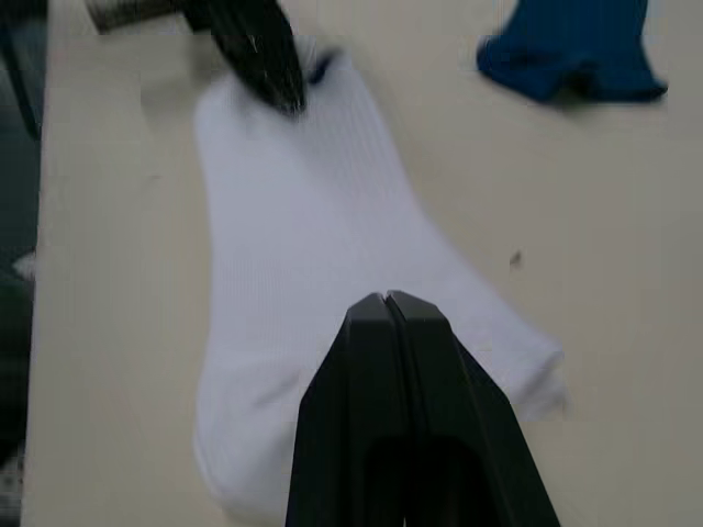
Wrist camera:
Looking at this photo, what's the depth of pixel (293, 112)? Answer: 182mm.
what depth is pixel (237, 281) at Answer: 140mm.
Depth reading at pixel (510, 97)? Answer: 202mm.
